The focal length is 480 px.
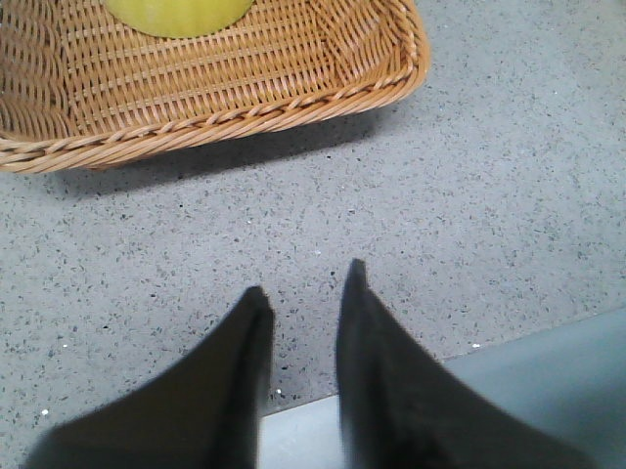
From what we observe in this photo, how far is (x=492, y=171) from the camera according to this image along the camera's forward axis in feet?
1.043

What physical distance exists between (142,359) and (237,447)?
203mm

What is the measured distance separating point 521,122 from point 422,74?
0.370ft

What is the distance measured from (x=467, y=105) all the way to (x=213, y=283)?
8.29 inches

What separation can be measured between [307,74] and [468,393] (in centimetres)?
27.6

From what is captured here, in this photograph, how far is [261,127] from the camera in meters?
0.242

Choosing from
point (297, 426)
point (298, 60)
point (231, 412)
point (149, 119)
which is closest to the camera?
point (231, 412)

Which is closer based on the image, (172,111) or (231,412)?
(231,412)

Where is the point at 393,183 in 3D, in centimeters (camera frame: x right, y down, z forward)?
(5.2, -1.9, 30.9)

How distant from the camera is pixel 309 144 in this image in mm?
315

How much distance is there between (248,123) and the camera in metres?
0.241

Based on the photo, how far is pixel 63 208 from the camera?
0.941ft

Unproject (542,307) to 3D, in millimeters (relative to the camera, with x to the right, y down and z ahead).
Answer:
(135, 56, 285)

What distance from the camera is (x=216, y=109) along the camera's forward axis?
0.306 m

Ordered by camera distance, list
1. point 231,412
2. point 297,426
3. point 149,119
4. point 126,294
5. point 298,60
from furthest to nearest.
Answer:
point 298,60 > point 149,119 > point 126,294 > point 297,426 > point 231,412

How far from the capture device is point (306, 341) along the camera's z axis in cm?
26.8

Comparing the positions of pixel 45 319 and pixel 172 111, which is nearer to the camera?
pixel 45 319

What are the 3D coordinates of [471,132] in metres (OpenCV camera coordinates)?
(0.108, -0.055, 0.328)

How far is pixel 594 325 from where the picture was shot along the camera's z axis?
28.3 centimetres

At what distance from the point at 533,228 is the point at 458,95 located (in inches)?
4.16

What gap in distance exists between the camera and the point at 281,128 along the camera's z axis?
0.807ft

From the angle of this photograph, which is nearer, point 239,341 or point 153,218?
point 239,341

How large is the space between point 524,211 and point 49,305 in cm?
28.8
